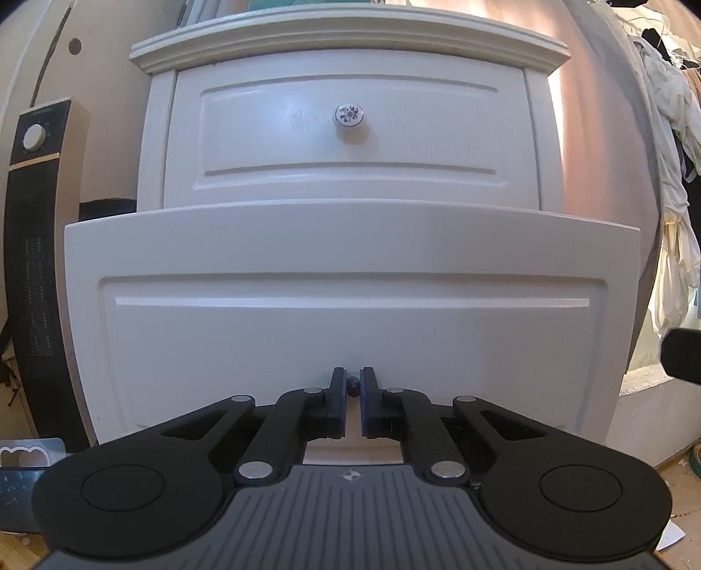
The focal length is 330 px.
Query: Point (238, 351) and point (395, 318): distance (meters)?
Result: 0.077m.
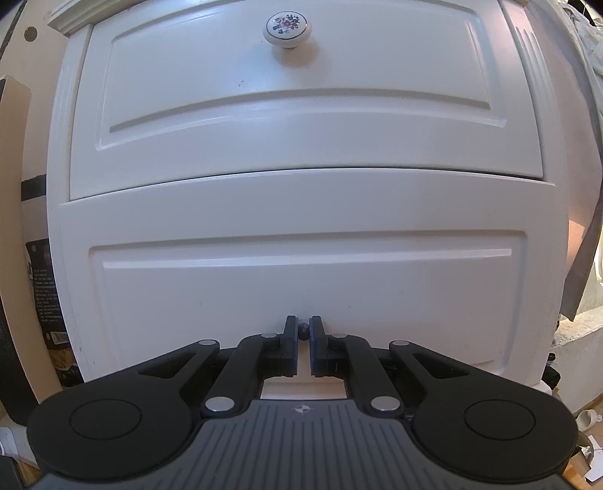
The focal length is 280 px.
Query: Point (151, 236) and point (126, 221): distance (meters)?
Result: 0.025m.
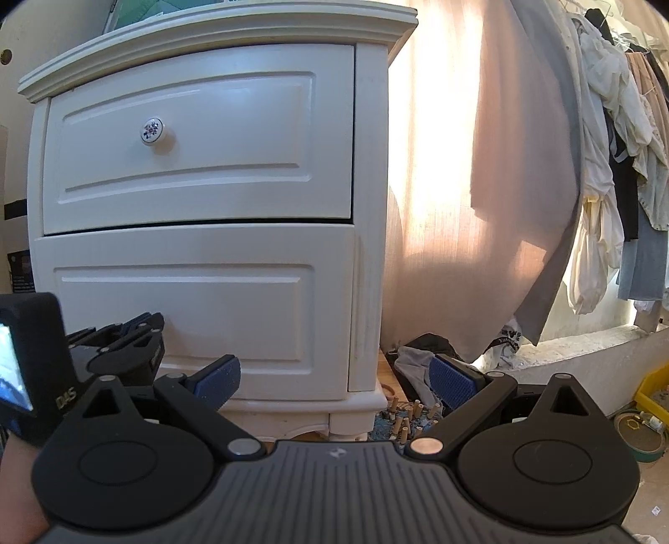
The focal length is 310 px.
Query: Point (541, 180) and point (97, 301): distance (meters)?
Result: 0.992m.
